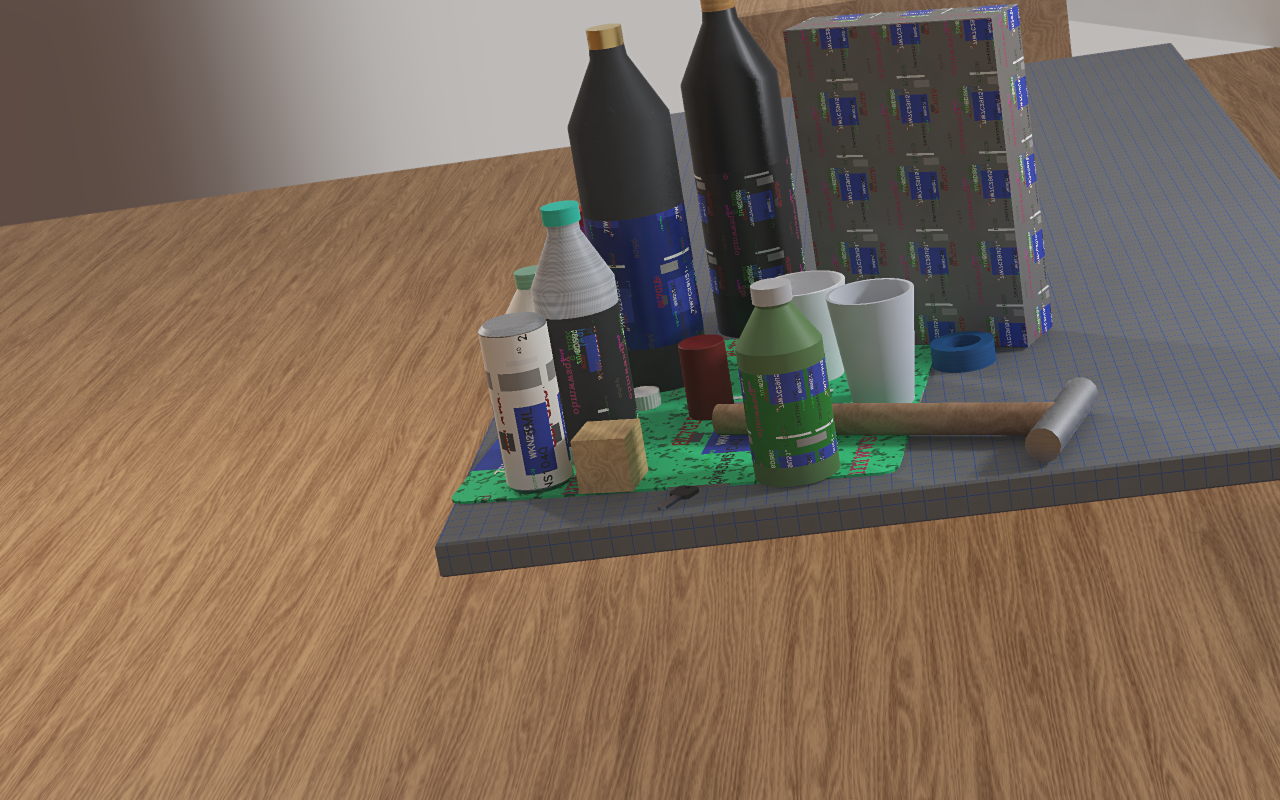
The distance separating the cup seen at (x=876, y=338) and the bottle seen at (x=582, y=323) is roughly 0.8 feet.
The distance separating pixel (x=993, y=101) and pixel (x=523, y=280) is roughly 1.4 feet.
The distance separating pixel (x=784, y=88) and pixel (x=709, y=632) is roughly 2.6 feet.
The distance separating pixel (x=494, y=304) and pixel (x=1272, y=231) is roughly 9.6 feet.
Seen from the camera, pixel (x=1272, y=231) lies at a depth of 7.0 feet.
Of pixel (x=1242, y=59) and the cup seen at (x=876, y=338), the lower depth value goes to the cup seen at (x=876, y=338).
The range from the camera to the bottle seen at (x=582, y=323) is 5.8 feet.
